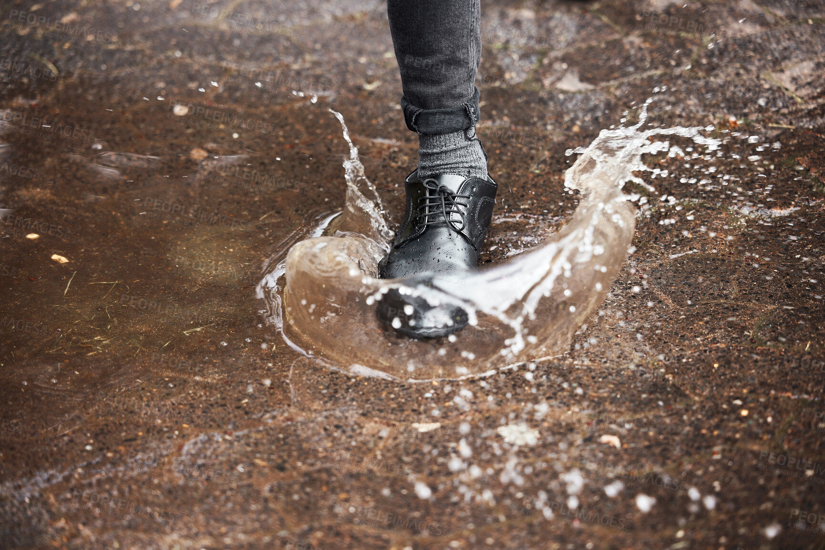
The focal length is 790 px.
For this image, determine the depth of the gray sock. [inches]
35.5
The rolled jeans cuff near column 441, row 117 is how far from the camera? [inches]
34.5
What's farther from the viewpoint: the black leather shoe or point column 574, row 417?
black leather shoe
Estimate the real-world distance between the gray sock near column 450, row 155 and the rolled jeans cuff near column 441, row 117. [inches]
1.9
